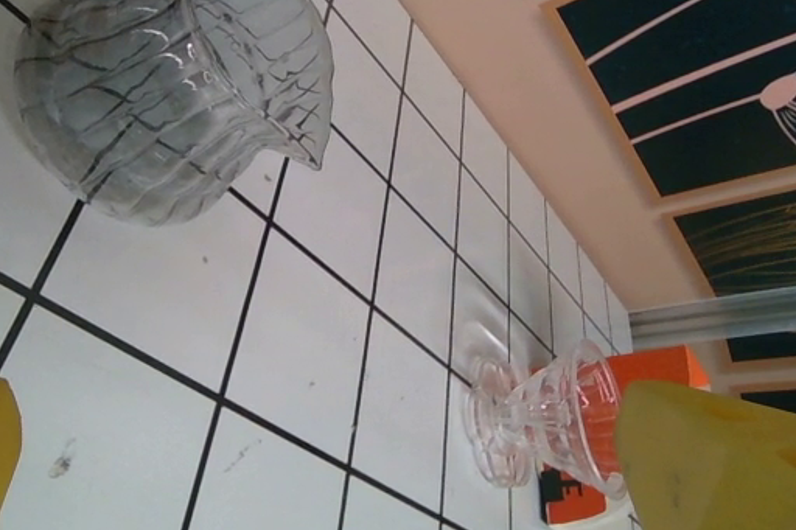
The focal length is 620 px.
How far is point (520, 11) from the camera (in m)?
0.55
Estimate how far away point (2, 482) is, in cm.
9.0
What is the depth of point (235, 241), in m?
0.32
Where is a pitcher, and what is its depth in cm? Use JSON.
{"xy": [157, 76], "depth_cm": 20.8}
